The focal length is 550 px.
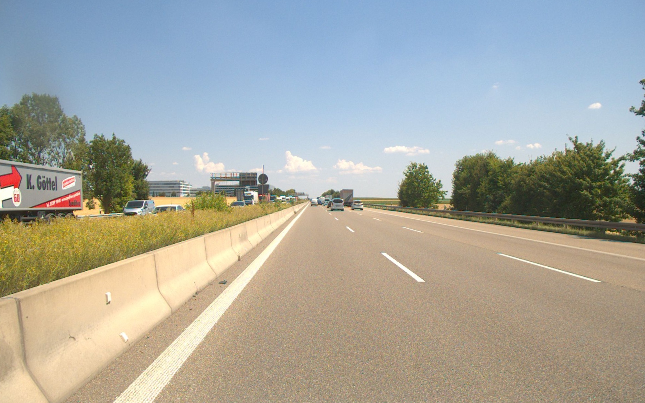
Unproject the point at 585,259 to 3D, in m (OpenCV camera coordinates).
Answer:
(7.38, 1.55, 15.52)

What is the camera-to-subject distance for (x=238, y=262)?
14.0 meters

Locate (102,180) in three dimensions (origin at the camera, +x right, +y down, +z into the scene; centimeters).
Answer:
(-2681, -240, 6783)

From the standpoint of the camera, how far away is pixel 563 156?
129 ft

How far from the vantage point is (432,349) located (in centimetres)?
592

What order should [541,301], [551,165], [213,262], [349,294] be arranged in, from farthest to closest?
[551,165] > [213,262] > [349,294] > [541,301]

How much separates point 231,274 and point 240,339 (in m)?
5.52

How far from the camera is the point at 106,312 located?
5593mm

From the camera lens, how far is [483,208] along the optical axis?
168ft

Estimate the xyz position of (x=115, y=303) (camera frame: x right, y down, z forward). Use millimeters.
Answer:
(-2185, 1029, 5868)

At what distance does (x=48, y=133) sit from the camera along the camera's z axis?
4764cm

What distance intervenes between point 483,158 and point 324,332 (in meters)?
51.5

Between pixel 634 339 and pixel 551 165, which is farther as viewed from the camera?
pixel 551 165

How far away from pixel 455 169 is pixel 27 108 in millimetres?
44891

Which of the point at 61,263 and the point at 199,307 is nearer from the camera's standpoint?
the point at 61,263

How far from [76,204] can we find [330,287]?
28.5 m

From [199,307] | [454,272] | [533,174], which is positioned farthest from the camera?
[533,174]

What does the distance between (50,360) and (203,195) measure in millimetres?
17093

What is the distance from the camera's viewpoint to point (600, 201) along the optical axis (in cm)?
3337

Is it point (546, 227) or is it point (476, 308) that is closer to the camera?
point (476, 308)

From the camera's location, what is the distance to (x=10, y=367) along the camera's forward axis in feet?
12.4

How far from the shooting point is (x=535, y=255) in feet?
53.8

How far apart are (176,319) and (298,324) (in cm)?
165
